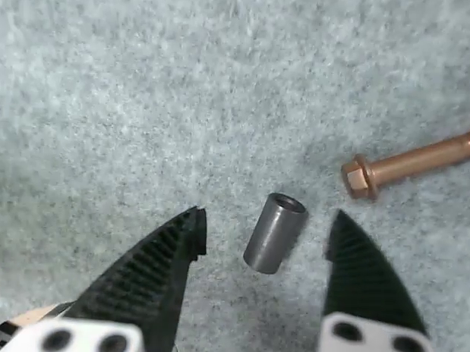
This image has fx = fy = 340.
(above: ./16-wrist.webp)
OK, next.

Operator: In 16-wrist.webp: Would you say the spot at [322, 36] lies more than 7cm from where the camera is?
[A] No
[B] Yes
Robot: B
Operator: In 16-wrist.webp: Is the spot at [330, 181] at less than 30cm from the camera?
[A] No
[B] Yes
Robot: B
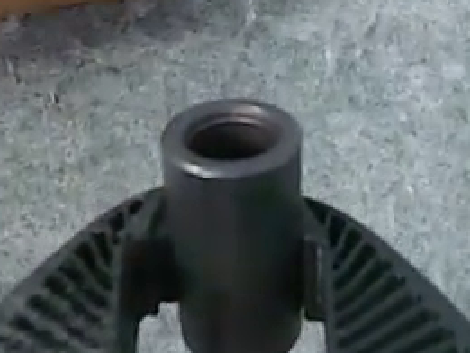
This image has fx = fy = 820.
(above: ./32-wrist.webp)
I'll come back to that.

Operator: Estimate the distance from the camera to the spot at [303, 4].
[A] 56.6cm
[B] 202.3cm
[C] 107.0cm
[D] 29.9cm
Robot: D
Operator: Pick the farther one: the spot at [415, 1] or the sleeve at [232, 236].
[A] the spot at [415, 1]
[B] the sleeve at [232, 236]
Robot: A
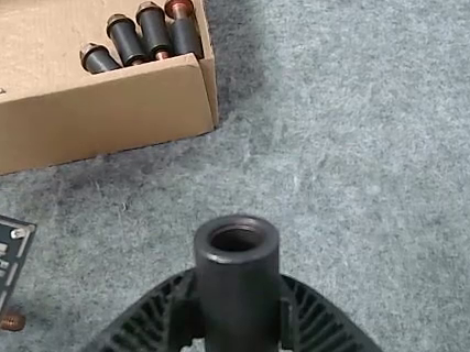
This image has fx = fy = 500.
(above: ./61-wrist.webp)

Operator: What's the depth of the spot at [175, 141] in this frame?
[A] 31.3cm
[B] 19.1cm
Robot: A
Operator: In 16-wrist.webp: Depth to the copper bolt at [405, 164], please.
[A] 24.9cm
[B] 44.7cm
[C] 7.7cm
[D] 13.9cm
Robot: D
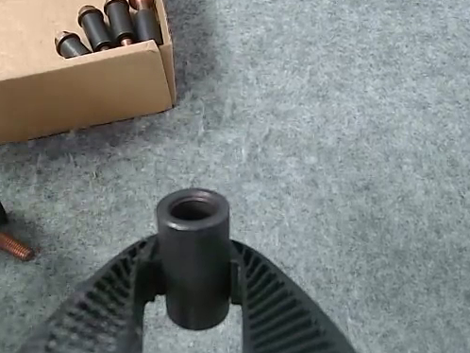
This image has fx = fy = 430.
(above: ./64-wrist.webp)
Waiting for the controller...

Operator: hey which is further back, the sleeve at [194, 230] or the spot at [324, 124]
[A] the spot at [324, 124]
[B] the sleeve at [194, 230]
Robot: A
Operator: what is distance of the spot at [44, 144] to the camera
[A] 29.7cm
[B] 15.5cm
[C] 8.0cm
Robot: A
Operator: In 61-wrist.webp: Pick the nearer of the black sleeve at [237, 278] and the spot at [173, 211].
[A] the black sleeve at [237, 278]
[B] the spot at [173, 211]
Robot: A
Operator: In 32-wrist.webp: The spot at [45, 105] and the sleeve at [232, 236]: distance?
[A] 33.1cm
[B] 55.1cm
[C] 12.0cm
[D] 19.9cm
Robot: D
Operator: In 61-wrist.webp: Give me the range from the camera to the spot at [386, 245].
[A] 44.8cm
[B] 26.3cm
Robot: B
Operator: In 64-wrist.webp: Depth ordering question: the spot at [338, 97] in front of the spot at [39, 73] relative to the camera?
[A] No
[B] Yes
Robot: A
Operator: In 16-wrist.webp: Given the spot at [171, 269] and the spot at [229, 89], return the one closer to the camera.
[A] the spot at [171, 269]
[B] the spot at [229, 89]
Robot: A
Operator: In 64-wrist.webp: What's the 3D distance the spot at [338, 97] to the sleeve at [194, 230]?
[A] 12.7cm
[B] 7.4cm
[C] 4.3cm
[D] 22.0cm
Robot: D
